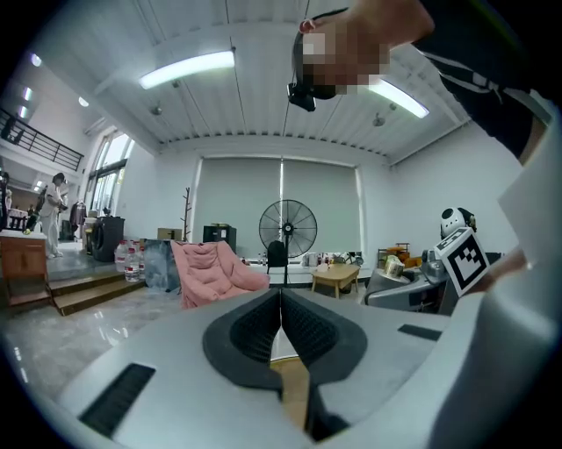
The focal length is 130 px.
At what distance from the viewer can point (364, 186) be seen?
2651mm

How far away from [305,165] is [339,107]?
134.7 centimetres

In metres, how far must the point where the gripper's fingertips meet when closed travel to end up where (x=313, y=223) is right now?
1.76

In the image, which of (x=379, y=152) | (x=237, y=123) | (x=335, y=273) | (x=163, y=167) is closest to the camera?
(x=335, y=273)

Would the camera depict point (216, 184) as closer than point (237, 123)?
No

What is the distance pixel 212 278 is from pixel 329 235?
2269mm

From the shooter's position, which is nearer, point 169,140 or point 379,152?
point 169,140

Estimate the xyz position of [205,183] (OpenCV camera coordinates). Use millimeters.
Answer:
(-1613, -866, 2532)

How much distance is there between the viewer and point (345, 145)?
8.408ft

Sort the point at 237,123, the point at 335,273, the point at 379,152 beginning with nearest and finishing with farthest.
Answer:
1. the point at 335,273
2. the point at 237,123
3. the point at 379,152

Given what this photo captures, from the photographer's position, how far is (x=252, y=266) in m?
2.36

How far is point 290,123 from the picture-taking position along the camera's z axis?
82.01 inches

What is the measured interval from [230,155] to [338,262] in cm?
314.4

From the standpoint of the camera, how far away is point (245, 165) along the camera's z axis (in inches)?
104.22

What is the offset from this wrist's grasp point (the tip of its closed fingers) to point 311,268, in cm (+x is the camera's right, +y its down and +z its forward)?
(56.2, 78.7, 228.4)

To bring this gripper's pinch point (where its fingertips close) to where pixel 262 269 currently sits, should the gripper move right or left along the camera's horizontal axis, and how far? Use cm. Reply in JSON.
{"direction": "left", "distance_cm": 35.0}

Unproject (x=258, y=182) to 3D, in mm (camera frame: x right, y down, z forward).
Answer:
(-460, -857, 2640)

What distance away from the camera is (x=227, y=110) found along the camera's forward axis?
1727 mm

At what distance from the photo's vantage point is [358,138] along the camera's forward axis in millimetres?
2254

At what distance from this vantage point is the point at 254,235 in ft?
8.34

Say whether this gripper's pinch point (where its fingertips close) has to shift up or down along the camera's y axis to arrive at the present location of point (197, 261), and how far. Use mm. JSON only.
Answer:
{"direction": "down", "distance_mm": 296}

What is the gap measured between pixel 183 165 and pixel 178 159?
227 millimetres

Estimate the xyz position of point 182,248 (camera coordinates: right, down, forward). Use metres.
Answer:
(-0.881, 0.218, 1.016)

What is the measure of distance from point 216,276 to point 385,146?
3978 mm

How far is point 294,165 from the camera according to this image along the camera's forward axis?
2.74m

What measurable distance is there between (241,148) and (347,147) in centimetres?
233.7

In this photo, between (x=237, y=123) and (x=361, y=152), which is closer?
(x=237, y=123)
